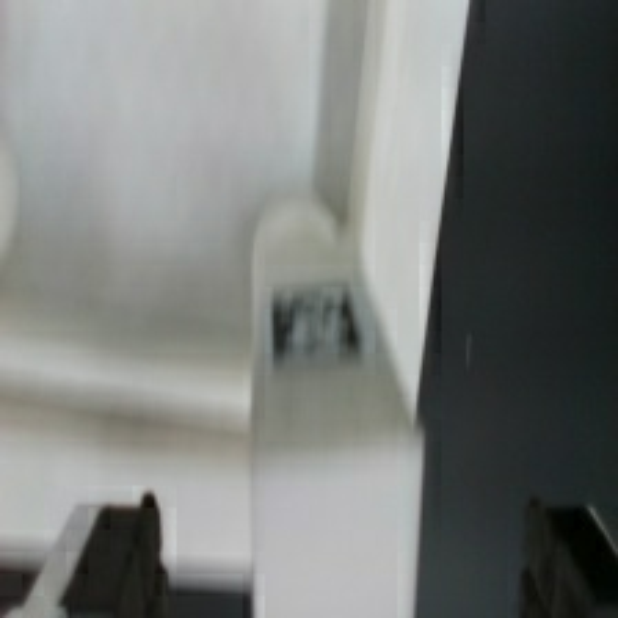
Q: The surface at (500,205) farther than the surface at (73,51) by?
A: 3.6 cm
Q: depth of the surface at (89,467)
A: 14.3 cm
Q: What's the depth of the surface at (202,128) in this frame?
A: 15.9 cm
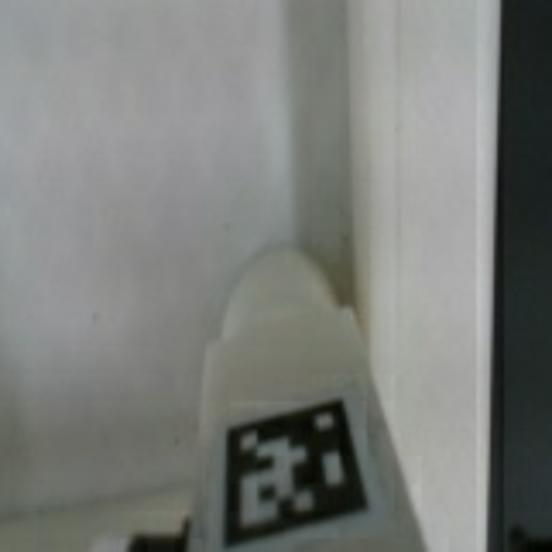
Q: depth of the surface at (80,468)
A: 14.7 cm
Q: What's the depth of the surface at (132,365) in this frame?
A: 14.3 cm
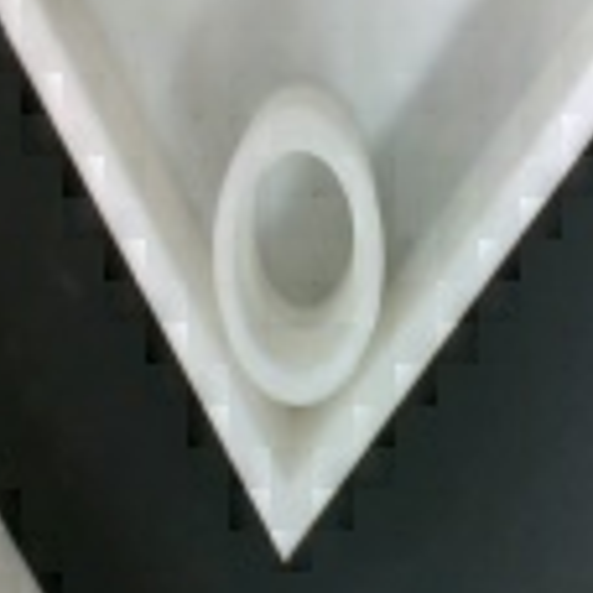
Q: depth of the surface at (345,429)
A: 15.7 cm
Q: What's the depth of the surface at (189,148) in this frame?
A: 18.0 cm
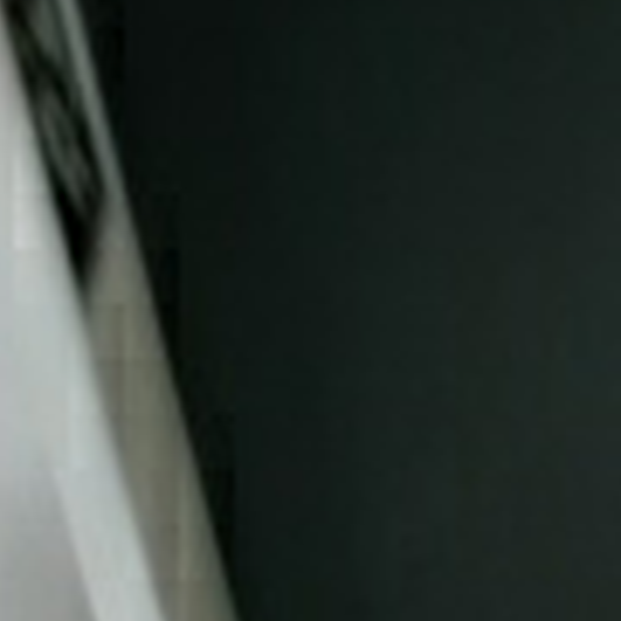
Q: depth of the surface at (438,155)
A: 13.8 cm
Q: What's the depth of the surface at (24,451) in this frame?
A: 14.2 cm
